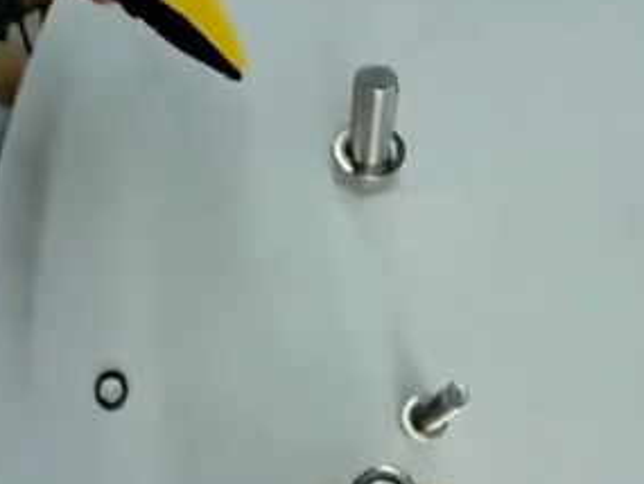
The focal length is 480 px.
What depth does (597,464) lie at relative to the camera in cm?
17.3

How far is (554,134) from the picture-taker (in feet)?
0.857

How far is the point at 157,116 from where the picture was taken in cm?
27.2

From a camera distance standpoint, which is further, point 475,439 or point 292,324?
point 292,324

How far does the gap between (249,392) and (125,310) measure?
73 millimetres

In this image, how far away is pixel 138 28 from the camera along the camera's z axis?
31.9 centimetres

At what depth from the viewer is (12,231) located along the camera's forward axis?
0.784ft

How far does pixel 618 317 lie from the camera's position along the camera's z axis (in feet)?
0.676

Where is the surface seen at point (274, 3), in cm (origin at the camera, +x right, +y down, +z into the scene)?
(-3.8, -17.6, 32.3)

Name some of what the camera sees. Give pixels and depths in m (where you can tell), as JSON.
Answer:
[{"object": "small bolt", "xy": [434, 408]}, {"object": "large bolt", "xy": [369, 125], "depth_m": 0.204}]

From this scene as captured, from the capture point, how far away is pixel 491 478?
17.4 centimetres

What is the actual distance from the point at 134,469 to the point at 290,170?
0.539 ft

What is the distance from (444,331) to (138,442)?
145 millimetres

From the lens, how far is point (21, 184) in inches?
10.03

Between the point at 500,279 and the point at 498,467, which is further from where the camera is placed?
the point at 500,279

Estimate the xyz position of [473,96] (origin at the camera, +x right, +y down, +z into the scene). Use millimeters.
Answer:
(91, -91, 275)

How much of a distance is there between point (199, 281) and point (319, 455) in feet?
0.317

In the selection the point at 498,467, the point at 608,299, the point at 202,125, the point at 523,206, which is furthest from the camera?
the point at 202,125
